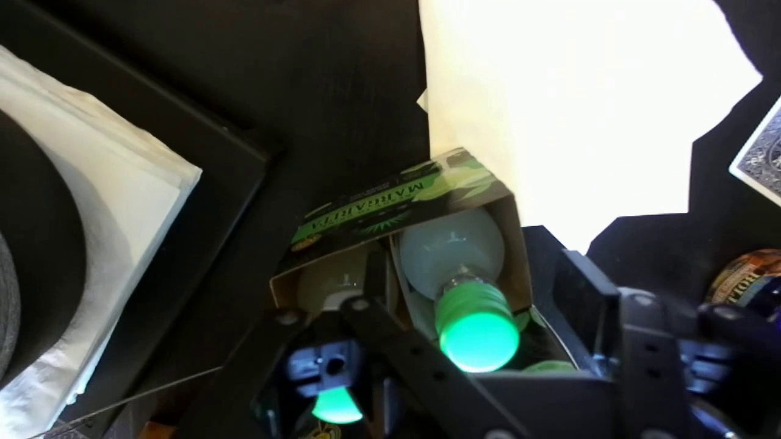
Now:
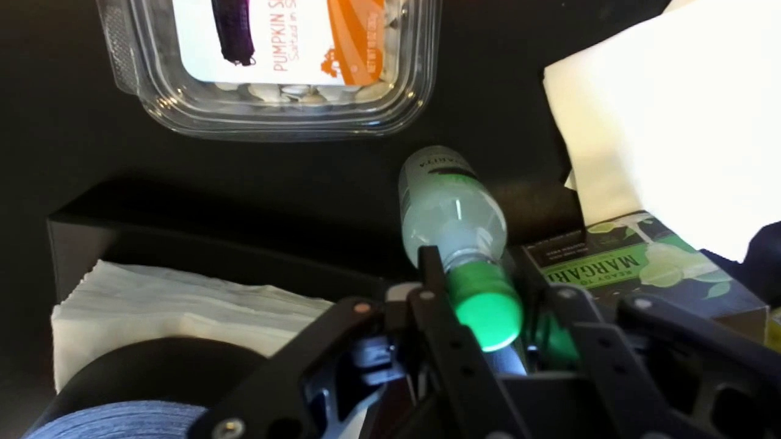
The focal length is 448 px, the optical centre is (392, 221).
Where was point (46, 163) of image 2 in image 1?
out of view
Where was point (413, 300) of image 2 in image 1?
on the gripper
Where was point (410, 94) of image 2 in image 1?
out of view
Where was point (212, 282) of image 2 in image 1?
[16, 56]
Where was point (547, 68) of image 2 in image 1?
out of view
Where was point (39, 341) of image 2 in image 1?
out of view
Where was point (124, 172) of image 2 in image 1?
out of view
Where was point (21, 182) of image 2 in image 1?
out of view
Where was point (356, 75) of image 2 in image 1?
out of view
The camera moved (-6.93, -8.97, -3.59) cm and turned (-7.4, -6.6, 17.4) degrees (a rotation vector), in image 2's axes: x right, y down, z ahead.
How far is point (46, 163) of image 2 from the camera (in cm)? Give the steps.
Same point in image 1: out of view, so can't triangulate
Depth ≈ 28.4 cm
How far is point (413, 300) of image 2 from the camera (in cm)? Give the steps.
Same point in image 1: it moves with the camera, so can't triangulate
Depth ≈ 12.3 cm
